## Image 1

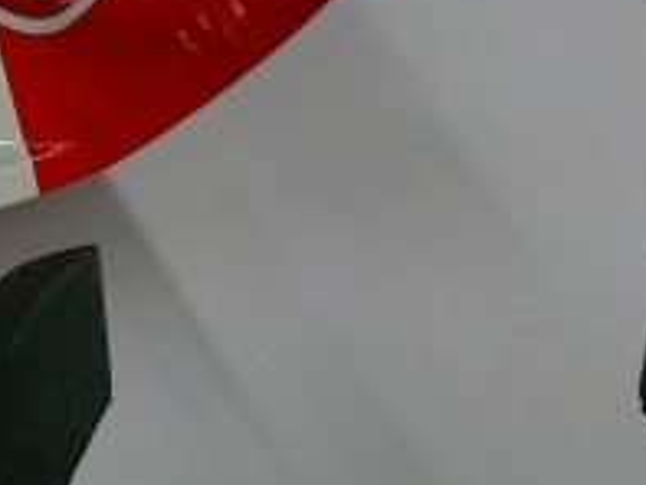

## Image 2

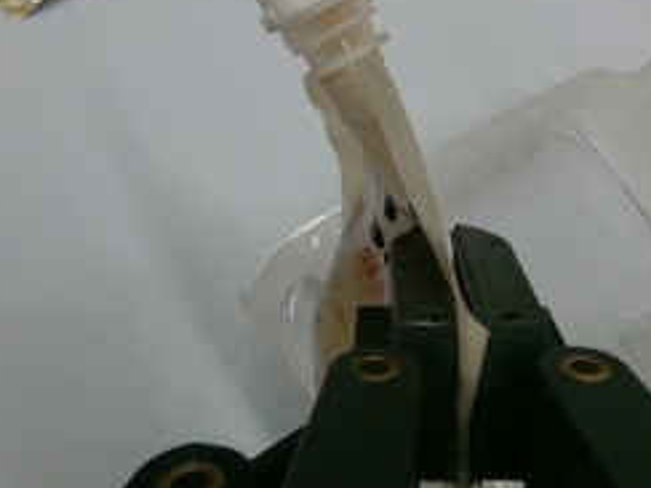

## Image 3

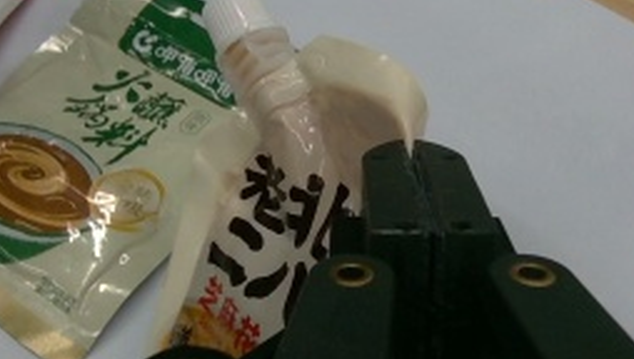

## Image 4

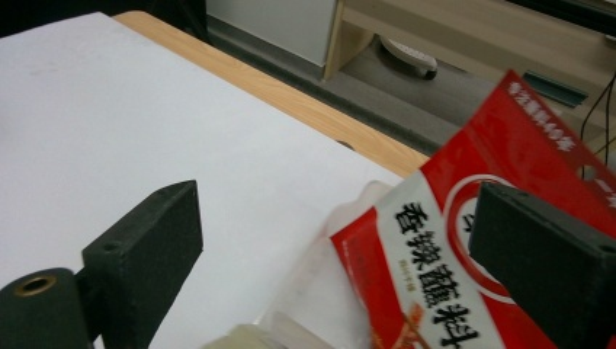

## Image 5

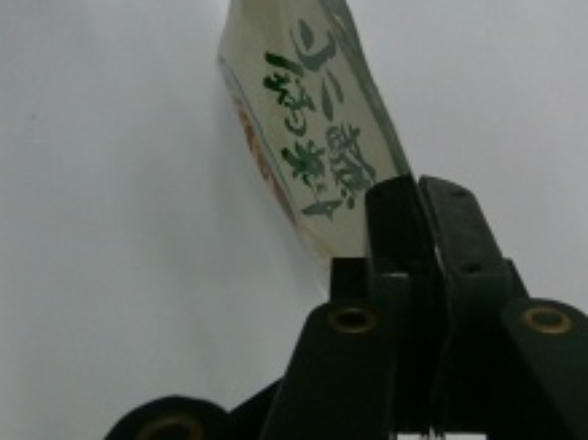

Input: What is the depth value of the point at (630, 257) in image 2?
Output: 31.0 centimeters
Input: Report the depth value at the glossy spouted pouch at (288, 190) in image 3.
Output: 15.0 centimeters
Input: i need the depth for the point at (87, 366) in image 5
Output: 25.2 centimeters
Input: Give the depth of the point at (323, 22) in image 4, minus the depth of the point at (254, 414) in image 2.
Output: 117.4 centimeters
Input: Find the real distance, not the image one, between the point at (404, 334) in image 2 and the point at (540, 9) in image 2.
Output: 34.7 centimeters
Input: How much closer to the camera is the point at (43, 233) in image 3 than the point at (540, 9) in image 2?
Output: 14.0 centimeters
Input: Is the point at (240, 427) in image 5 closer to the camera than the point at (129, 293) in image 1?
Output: yes
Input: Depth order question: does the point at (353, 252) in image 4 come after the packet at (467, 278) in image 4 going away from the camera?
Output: yes
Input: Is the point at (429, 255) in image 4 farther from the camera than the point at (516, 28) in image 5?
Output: no
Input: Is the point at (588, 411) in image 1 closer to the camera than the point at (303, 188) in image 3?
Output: no
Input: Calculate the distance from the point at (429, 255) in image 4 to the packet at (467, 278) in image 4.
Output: 3.1 centimeters
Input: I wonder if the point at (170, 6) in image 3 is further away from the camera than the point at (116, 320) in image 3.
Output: yes
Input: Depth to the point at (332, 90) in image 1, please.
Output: 27.1 centimeters
